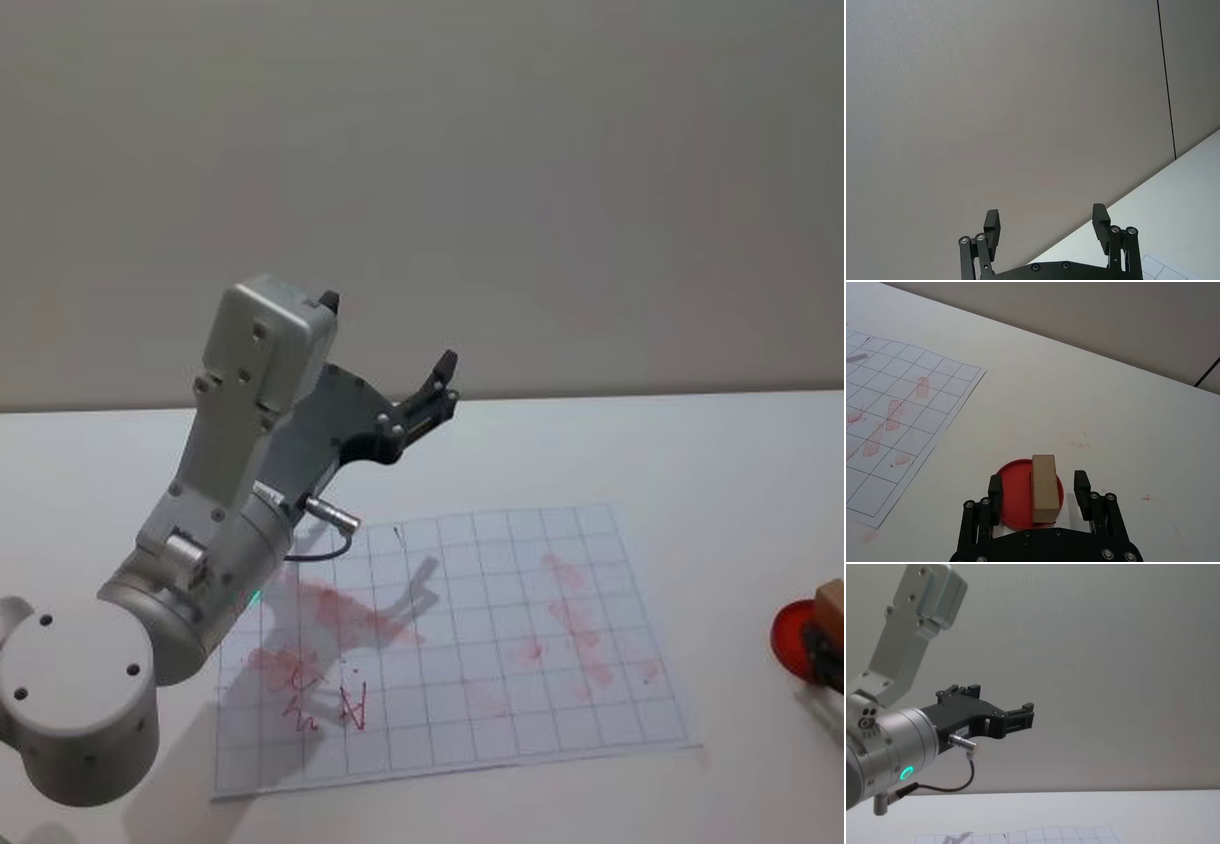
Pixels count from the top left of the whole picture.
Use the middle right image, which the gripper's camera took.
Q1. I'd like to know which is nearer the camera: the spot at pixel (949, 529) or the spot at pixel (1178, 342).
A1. The spot at pixel (949, 529).

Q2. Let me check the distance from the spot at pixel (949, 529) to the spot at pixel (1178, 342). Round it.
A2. ~39 centimeters.

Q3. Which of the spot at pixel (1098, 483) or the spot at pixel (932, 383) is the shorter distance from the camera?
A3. The spot at pixel (1098, 483).

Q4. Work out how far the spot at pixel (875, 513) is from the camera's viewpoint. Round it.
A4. ~19 centimeters.

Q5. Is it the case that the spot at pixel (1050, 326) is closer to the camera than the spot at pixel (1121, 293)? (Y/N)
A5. N.

